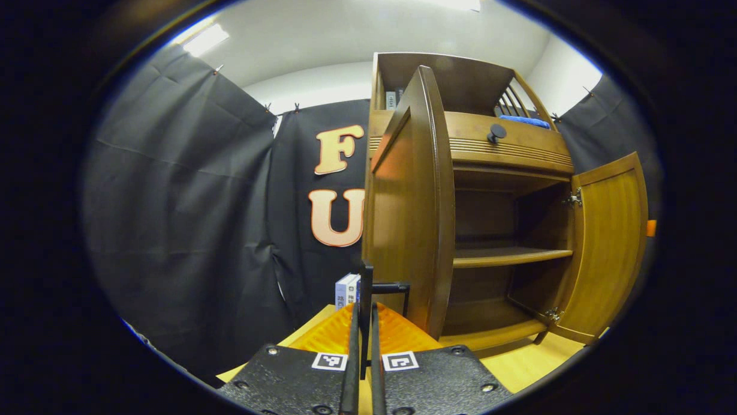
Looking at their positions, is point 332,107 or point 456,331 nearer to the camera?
point 456,331

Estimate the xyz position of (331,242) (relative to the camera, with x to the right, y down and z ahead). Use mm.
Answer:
(-185, 203, 942)

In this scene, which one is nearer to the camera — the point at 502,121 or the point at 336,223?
the point at 502,121

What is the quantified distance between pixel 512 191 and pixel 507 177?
31.7cm

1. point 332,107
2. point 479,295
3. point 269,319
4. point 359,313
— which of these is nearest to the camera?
point 359,313

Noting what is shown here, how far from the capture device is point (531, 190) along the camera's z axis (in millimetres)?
482

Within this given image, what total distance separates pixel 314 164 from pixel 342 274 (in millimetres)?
681

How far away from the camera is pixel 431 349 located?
0.218 feet

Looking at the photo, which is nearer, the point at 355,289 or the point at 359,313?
the point at 359,313

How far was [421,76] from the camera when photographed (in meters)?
0.146

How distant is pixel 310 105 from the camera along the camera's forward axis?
1136 mm

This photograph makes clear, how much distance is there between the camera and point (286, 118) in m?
1.119

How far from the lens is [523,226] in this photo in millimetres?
562

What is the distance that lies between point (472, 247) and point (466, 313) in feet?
0.989

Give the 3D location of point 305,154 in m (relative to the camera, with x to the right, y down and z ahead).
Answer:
(-0.365, -0.348, 1.035)

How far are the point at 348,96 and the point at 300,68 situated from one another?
170.9 centimetres

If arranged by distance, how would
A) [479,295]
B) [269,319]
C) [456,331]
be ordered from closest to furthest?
[456,331] → [479,295] → [269,319]

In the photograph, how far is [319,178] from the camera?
989mm

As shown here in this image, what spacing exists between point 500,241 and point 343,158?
0.862m

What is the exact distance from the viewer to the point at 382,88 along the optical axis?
60.5cm

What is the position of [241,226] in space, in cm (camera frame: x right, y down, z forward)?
(-62.4, 10.3, 79.2)

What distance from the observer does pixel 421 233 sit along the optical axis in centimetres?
14.3

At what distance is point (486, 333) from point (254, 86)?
3702 millimetres
